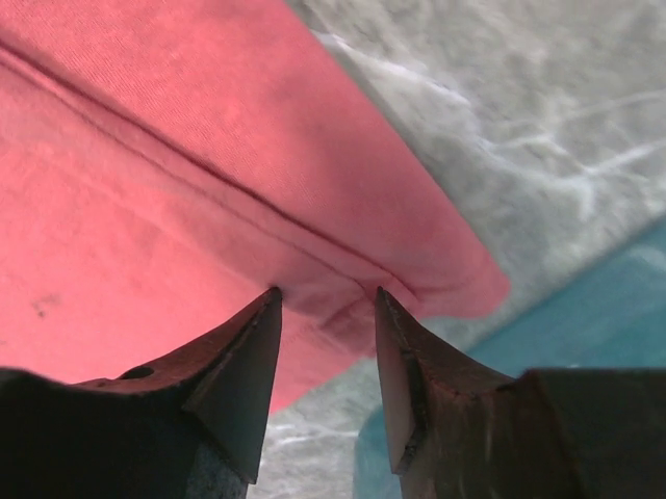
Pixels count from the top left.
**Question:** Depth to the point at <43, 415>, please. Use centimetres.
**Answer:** ~3.7 cm

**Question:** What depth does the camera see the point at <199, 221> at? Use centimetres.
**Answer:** ~13.1 cm

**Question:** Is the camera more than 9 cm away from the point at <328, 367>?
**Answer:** yes

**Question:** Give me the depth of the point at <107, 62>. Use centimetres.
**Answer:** ~10.0 cm

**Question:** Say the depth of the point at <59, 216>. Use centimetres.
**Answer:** ~12.8 cm

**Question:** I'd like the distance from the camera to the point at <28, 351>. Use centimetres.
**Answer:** ~16.5 cm

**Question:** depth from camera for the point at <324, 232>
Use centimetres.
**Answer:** ~13.7 cm

